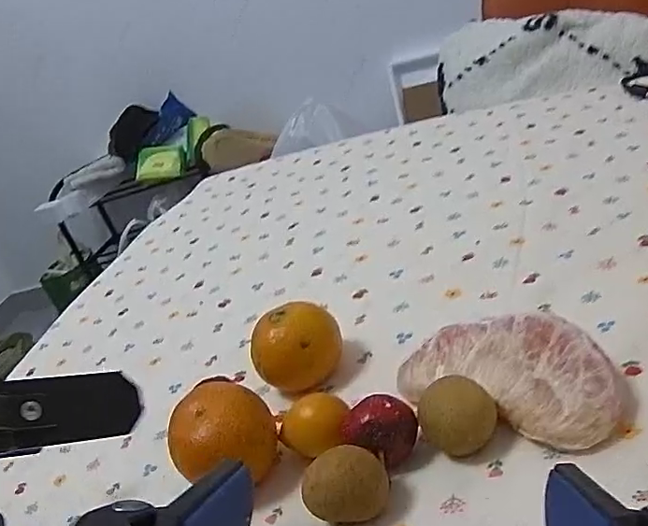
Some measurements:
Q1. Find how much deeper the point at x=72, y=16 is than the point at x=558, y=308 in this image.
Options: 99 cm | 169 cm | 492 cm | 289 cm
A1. 169 cm

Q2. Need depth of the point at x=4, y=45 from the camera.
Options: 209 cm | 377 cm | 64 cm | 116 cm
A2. 209 cm

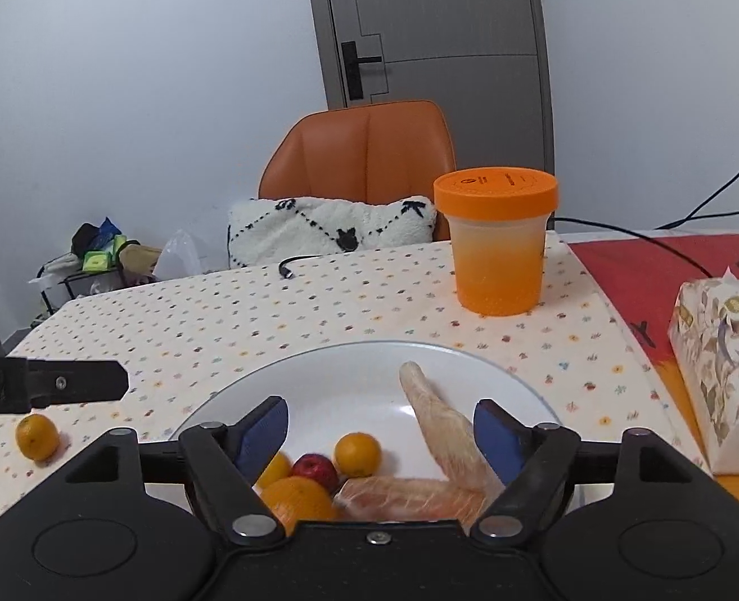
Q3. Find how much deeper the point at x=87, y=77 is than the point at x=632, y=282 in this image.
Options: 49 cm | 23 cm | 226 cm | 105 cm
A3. 105 cm

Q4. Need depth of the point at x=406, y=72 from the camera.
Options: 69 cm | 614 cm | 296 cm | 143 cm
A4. 143 cm

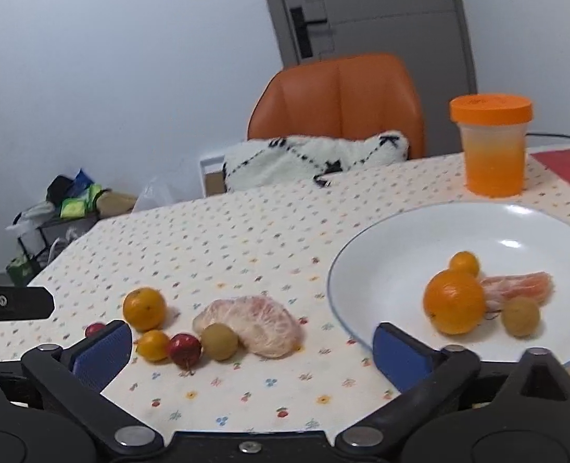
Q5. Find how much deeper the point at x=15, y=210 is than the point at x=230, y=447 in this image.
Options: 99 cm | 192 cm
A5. 192 cm

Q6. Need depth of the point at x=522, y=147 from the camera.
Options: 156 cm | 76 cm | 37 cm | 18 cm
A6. 37 cm

